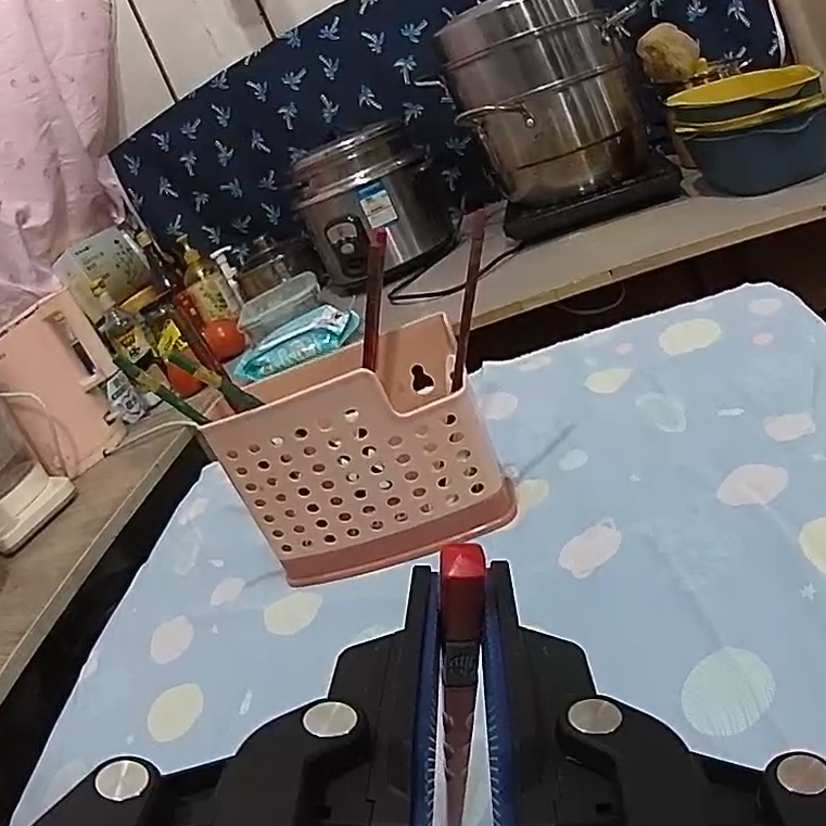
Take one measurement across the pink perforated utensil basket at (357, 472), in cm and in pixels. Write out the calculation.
Actual span ≈ 15.9 cm
Edges: (317, 360), (396, 562)
Span in pixels = √((396 - 317)² + (562 - 360)²) = 217 px
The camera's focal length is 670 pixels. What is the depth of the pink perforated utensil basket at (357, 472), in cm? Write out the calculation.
Depth = focal length · actual span / span in pixels = 670 · 15.9 / 217 = 49.1 cm
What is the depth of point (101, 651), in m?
0.514
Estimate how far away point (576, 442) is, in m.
0.523
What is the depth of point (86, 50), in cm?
117.4
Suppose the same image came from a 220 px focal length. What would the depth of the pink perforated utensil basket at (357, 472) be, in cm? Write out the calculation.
Depth = focal length · actual span / span in pixels = 220 · 15.9 / 217 = 16.1 cm
